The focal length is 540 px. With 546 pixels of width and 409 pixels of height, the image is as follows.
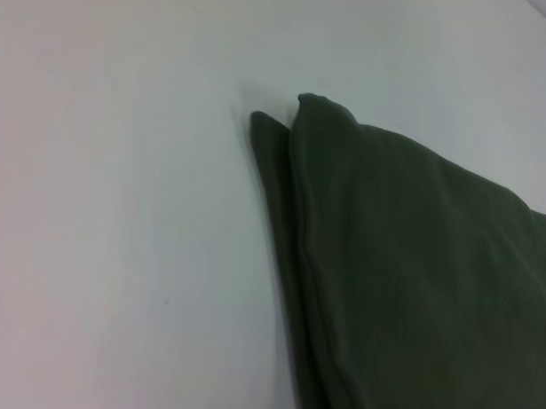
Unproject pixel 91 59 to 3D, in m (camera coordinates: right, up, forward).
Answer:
(-0.078, 0.062, 0.234)

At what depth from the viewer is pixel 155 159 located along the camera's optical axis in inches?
8.95

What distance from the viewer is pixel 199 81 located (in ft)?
0.897

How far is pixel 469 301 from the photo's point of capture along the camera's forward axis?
0.274m

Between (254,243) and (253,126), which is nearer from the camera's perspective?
(254,243)

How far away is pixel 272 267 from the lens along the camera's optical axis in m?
0.237

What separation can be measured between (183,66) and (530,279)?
23.2 cm

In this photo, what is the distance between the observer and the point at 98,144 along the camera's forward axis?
0.697ft

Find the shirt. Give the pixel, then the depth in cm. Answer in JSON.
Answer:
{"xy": [416, 276], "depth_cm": 25.9}

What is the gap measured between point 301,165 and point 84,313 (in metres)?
0.125

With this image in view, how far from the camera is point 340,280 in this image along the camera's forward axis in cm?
23.4

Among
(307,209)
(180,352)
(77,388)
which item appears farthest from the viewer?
(307,209)

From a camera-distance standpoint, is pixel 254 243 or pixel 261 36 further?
pixel 261 36

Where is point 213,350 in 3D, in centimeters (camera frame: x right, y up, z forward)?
(-2.2, -5.3, 19.7)

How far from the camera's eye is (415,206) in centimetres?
28.4

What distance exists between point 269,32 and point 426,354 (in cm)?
21.6

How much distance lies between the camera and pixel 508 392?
0.251 metres

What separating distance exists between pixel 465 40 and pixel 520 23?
0.308m
